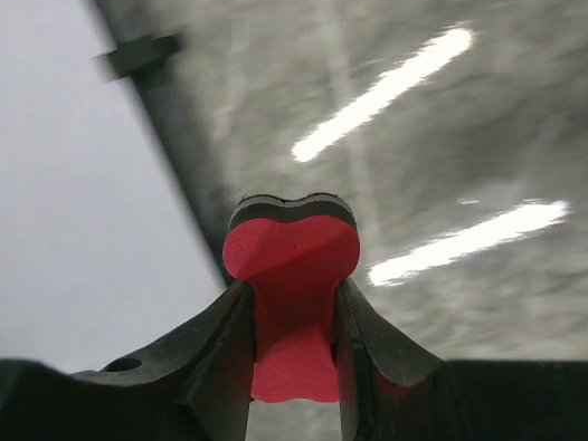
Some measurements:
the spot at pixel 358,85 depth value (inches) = 8
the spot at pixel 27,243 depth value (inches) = 10
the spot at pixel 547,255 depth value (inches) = 7
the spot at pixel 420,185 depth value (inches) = 8
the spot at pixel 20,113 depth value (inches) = 9
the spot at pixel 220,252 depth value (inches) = 11
